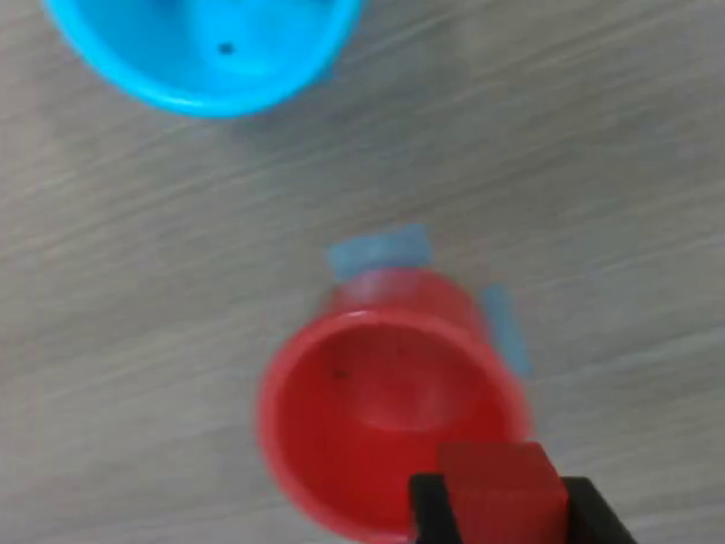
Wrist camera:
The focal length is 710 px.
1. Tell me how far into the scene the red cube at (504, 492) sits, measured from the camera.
14.5 centimeters
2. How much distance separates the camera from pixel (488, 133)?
28.2 centimeters
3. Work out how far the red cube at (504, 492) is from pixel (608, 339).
17.6 centimeters
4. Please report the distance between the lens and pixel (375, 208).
29.8 centimeters
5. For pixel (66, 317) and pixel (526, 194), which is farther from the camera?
Pixel (66, 317)
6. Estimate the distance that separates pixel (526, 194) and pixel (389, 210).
5.6 centimeters
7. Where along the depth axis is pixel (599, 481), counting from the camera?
32.5 centimeters
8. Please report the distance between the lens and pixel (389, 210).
29.7 centimeters
